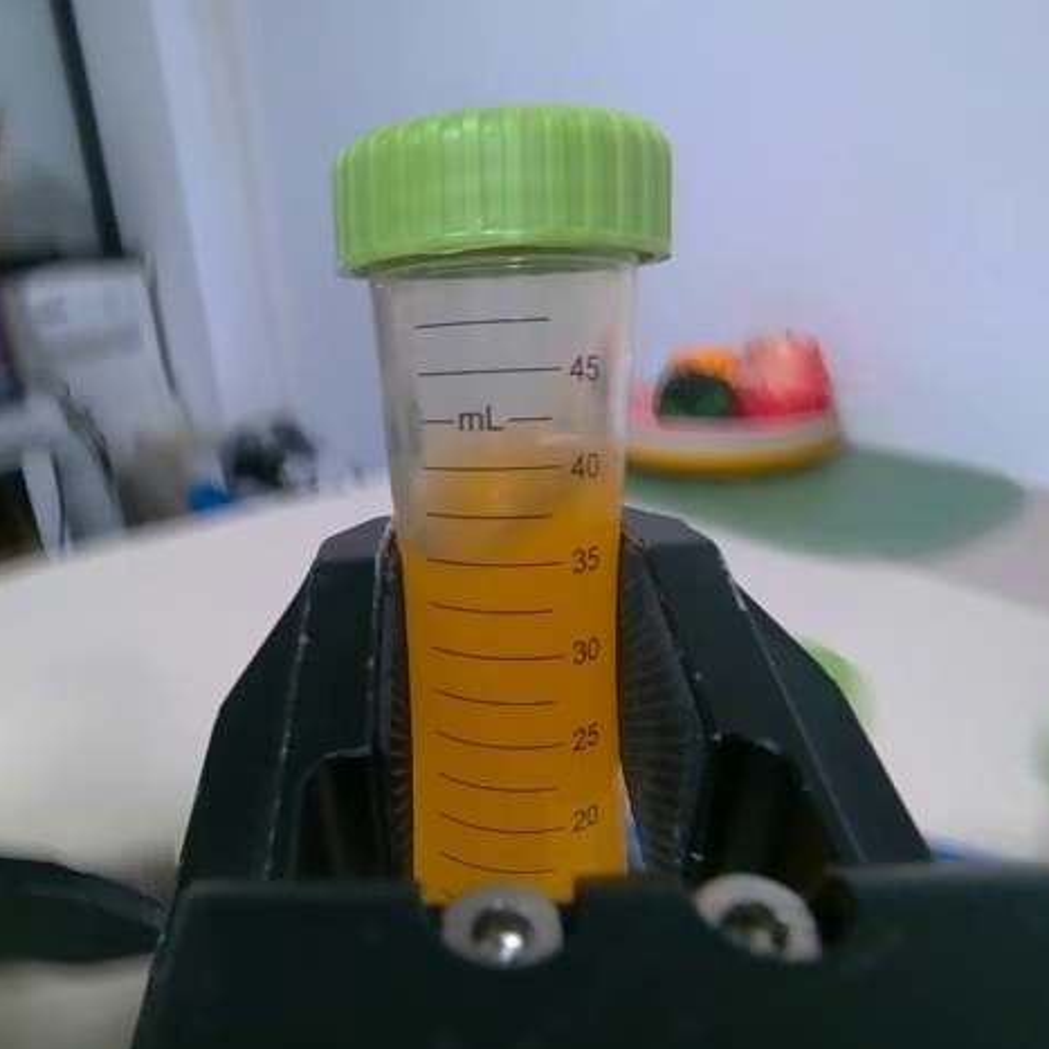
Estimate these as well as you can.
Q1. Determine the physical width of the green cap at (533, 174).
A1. 1.1 cm

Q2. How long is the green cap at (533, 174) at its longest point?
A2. 3.0 cm

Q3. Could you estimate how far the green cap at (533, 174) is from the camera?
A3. 7.2 cm

